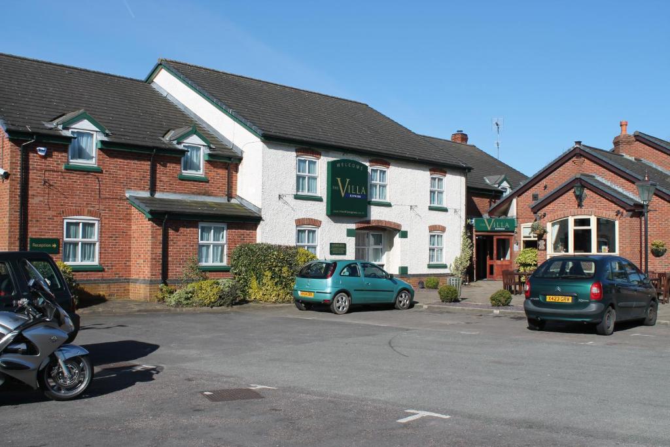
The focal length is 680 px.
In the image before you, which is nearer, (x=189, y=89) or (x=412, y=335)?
(x=412, y=335)

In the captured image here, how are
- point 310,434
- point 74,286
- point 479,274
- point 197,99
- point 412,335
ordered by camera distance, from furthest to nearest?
1. point 479,274
2. point 197,99
3. point 74,286
4. point 412,335
5. point 310,434

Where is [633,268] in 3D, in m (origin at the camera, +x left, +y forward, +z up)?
(-6.96, 15.86, -1.05)

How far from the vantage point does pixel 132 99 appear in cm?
2545

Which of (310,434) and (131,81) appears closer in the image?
(310,434)

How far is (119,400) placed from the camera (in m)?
8.03

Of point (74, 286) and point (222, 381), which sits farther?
point (74, 286)

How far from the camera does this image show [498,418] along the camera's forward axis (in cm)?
716

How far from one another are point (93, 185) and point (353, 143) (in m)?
10.8

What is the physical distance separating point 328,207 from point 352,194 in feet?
4.35

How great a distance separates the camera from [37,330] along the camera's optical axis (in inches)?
310

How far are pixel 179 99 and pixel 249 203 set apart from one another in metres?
5.90

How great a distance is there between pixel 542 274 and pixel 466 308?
561cm

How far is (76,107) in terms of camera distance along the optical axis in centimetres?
2269

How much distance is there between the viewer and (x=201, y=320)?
55.9ft

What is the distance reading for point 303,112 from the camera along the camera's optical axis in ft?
95.2

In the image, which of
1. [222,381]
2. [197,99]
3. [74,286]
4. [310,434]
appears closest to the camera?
[310,434]

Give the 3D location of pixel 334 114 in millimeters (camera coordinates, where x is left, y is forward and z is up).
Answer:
(15, 30812, 4949)

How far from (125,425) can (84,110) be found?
17790mm

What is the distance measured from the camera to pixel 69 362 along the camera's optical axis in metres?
8.05

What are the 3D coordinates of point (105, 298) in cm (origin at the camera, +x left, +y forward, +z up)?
(727, 2156, -236)

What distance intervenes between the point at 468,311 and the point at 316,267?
4707mm

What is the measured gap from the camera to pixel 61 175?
2092cm
